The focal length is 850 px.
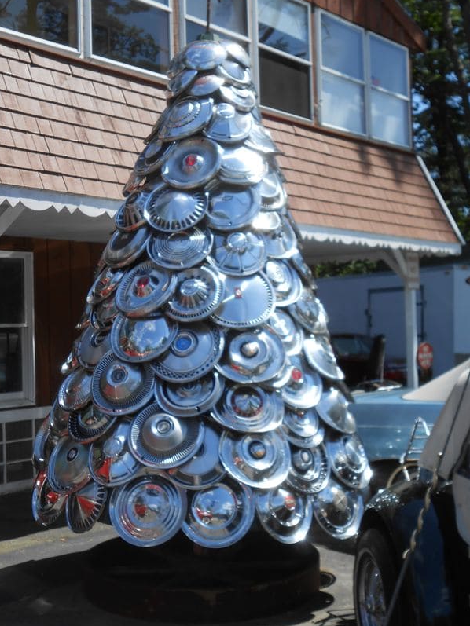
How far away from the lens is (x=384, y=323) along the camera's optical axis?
59.6ft

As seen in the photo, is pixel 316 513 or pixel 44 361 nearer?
pixel 316 513

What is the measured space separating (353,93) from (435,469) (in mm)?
8946

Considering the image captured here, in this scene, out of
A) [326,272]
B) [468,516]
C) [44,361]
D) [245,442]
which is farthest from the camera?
[326,272]

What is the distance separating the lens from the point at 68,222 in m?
8.59

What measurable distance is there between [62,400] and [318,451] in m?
1.72

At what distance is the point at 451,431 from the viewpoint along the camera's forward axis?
13.6 ft

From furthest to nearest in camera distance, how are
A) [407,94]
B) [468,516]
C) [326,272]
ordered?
[326,272] > [407,94] > [468,516]

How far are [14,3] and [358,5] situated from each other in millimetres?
6168

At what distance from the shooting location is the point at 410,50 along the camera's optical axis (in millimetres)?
13697

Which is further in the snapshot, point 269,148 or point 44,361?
point 44,361

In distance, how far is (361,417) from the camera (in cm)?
847

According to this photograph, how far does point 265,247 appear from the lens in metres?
5.71

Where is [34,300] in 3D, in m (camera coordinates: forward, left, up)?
(9.65, 2.27, 0.14)

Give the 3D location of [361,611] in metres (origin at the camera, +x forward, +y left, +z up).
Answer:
(4.76, -0.70, -1.65)

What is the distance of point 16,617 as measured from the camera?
18.2 ft

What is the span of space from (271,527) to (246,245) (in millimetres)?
1800

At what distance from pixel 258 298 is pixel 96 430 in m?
1.33

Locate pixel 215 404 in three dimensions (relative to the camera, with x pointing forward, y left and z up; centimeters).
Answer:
(525, 12, -56)

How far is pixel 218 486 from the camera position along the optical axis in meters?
5.11

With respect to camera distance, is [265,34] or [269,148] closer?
[269,148]

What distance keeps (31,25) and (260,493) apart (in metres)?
5.12

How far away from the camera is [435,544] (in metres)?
4.22
